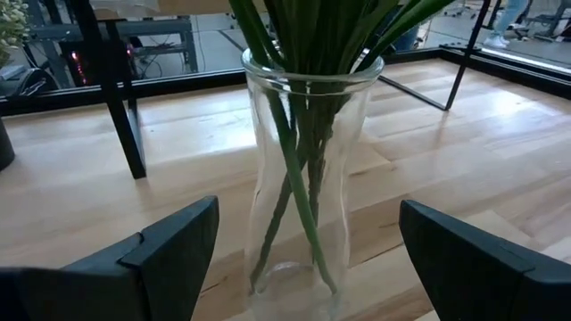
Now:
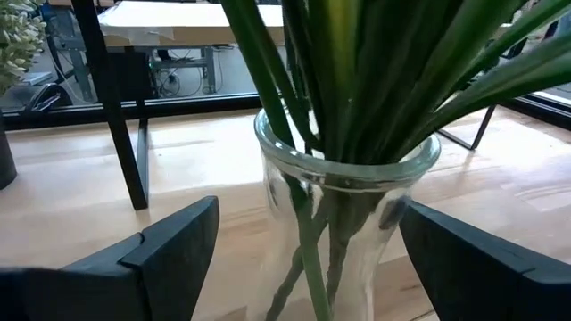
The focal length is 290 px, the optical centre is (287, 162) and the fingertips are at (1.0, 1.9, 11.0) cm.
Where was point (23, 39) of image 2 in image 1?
[12, 18]
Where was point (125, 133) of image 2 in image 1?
[120, 104]
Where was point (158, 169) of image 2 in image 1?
[151, 143]
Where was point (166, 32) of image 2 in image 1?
[151, 4]
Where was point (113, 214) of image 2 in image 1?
[114, 184]
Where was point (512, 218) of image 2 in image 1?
[478, 166]
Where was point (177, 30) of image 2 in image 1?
[162, 1]
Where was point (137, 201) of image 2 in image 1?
[136, 171]
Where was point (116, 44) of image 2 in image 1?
[106, 17]
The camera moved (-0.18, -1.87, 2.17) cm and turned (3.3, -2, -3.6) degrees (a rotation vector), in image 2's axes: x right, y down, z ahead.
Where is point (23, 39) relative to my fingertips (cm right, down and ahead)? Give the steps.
In image 1: (12, 18)
Lens distortion: small
Without the rotation = (12, 18) rotated by (-3.3, 2, 3.6) degrees = (46, 27)
Shift in x = 46 - 23 = 23 px
Pixels from centre = 46 - 287 = -241 px
Depth = (focal length * move right - pixels from centre * move ahead) / shift = (290 * (-0.18) - (-241) * 2.17) / 23 = (-52.2 - (-522.97)) / 23 = 470.77 / 23 = 20.5 cm
Right of the camera ≈ -18.9 cm
Down from the camera ≈ -8.8 cm
From the fingertips = (right, down, depth) - fingertips = (-18.9, -8.8, 20.5) - (1.0, 1.9, 11.0) = (-19.9, -10.7, 9.5) cm
Between the fingers? no
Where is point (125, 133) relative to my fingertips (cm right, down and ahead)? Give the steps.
In image 1: (120, 104)
Lens distortion: small
Without the rotation = (120, 104) rotated by (-3.3, 2, 3.6) degrees = (138, 112)
Shift in y = 112 - 133 = -21 px
Pixels from centre = 112 - 162 = -50 px
Depth = (focal length * move down - pixels from centre * move ahead) / shift = (290 * (-1.87) - (-50) * 2.17) / (-21) = (-542.3 - (-108.5)) / (-21) = -433.8 / (-21) = 20.7 cm
Right of the camera = (x - centre x) * depth / focal length = (125 - 287) * 20.7 / 290 = -11.6 cm
Down from the camera = (y - centre y) * depth / focal length = (133 - 162) * 20.7 / 290 = -2.1 cm
From the fingertips = (right, down, depth) - fingertips = (-11.6, -2.1, 20.7) - (1.0, 1.9, 11.0) = (-12.6, -4.0, 9.7) cm
Between the fingers? no
